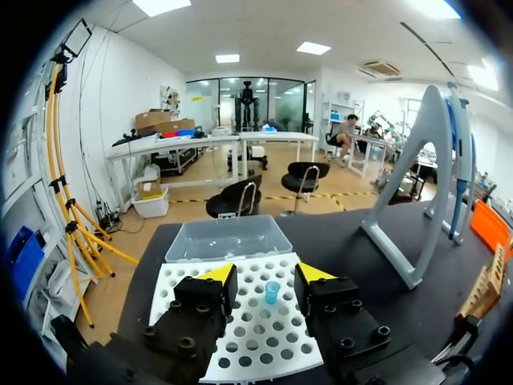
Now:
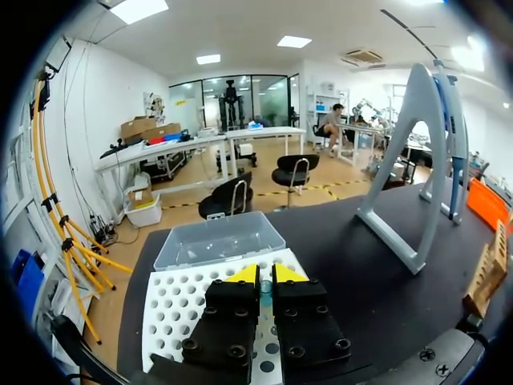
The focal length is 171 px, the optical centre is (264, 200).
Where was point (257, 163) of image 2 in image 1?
[268, 166]
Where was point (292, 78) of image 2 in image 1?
[309, 84]
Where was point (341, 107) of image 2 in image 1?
[356, 118]
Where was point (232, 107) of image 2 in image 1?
[247, 109]
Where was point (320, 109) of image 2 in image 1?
[334, 118]
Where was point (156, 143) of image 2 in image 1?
[169, 137]
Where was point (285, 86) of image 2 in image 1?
[302, 91]
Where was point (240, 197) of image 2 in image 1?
[248, 199]
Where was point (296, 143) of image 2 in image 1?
[308, 150]
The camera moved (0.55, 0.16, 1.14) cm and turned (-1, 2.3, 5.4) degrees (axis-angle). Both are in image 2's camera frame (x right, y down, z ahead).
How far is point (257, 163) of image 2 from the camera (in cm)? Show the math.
In image 1: (268, 166)
Lens distortion: small
Corrected for the turn = (268, 166) rotated by (1, -2.3, -5.4) degrees = (258, 163)
Disparity in x = 258 − 257 = 1 px, too small to triangulate
Estimated depth ≈ 308.1 cm
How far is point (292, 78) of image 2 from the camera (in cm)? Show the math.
In image 1: (309, 84)
Lens distortion: too large to triangulate
Estimated depth ≈ 443.6 cm
